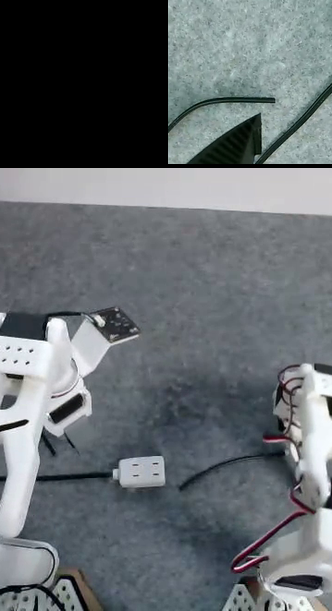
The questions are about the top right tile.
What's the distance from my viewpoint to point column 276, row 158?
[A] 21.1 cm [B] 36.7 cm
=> [A]
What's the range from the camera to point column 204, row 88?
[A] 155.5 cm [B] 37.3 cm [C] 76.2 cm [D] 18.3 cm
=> [D]
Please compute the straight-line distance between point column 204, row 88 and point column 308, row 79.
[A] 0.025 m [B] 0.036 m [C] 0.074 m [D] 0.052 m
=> [C]
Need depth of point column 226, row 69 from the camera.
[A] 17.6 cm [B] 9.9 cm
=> [A]
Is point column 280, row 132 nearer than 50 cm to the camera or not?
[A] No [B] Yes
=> [B]
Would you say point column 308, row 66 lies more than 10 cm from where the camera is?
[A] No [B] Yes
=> [B]
